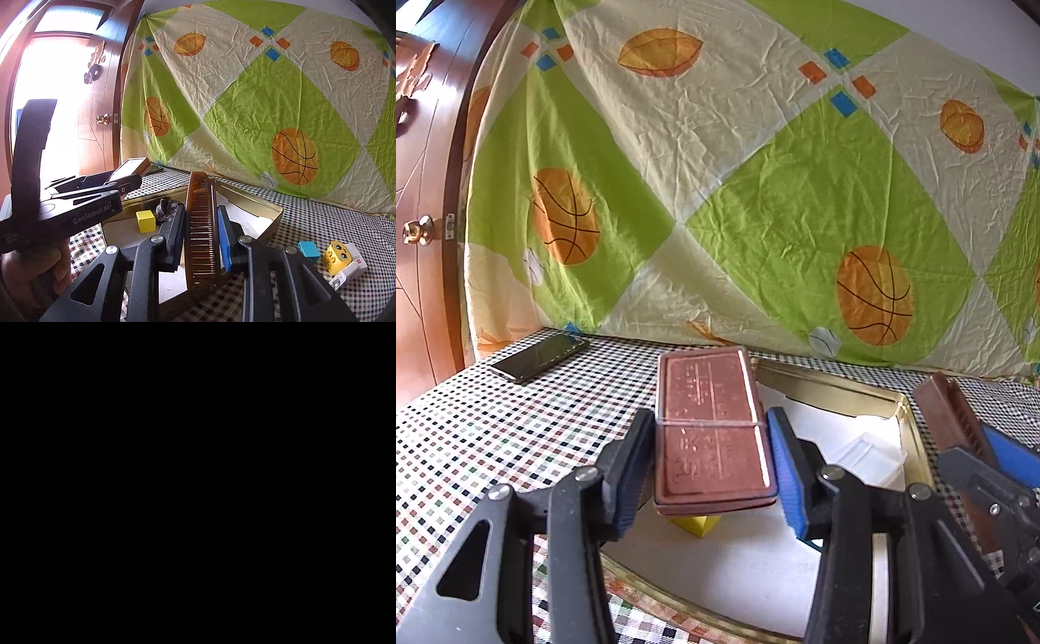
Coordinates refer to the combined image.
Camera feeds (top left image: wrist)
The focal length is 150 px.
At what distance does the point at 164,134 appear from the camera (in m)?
0.575

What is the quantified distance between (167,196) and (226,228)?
0.236 m

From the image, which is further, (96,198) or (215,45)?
(215,45)

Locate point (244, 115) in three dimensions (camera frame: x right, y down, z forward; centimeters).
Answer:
(13.2, -16.3, 41.8)

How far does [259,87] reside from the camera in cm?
37.3

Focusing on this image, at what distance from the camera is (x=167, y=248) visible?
0.074m

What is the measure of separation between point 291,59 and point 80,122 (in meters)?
1.372

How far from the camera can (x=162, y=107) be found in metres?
0.553

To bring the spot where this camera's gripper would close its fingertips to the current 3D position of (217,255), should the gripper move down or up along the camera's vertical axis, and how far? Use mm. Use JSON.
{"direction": "down", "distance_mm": 21}

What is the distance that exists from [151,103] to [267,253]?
632 millimetres

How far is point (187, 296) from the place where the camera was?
0.345 ft

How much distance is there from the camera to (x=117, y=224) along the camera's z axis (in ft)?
0.765

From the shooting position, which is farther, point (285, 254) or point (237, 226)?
point (237, 226)

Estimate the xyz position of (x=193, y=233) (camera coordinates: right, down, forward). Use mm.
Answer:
(-4, 44, 101)

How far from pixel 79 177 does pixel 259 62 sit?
51.3cm

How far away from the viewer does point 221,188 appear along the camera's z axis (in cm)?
37.8

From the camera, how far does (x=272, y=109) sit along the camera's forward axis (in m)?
0.372

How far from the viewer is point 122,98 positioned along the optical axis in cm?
61.1

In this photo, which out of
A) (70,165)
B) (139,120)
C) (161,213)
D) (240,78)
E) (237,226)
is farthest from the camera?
(70,165)

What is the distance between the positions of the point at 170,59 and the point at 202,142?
1.179 ft

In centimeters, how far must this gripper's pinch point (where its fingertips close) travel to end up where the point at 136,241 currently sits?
15.0

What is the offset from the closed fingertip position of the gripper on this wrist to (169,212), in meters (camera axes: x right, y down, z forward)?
(-0.055, 0.039, 0.131)

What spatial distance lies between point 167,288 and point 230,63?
0.560 m

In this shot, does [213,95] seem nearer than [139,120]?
Yes

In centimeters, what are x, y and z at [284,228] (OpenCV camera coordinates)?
(17.8, 12.4, 27.0)

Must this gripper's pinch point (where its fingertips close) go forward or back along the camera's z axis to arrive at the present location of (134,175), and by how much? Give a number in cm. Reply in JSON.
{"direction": "forward", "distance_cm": 4.1}

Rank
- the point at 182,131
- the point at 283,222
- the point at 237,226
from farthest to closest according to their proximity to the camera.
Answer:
the point at 182,131
the point at 283,222
the point at 237,226
